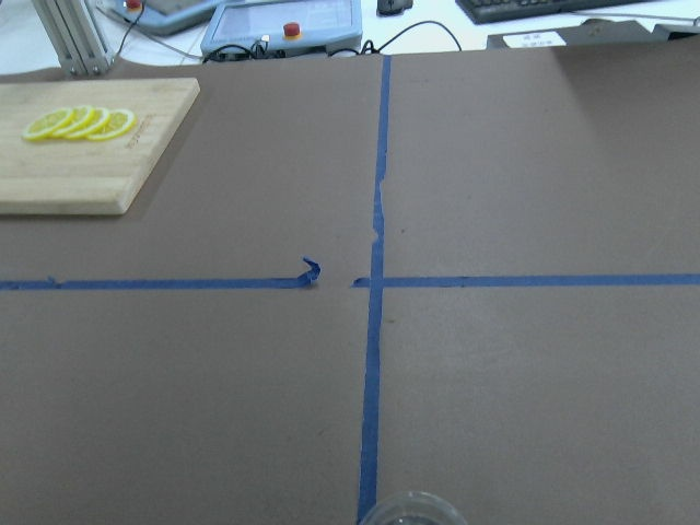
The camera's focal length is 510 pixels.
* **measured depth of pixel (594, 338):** 34.2 cm
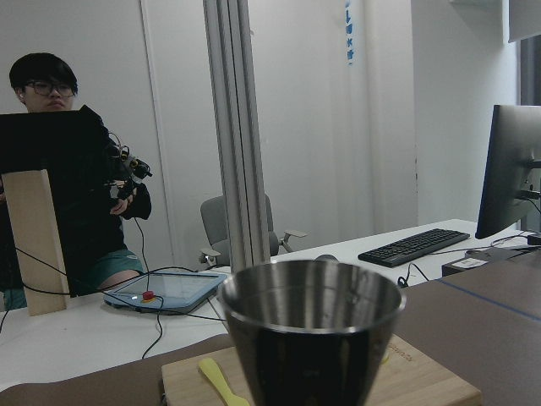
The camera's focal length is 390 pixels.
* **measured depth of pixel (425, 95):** 236.7 cm
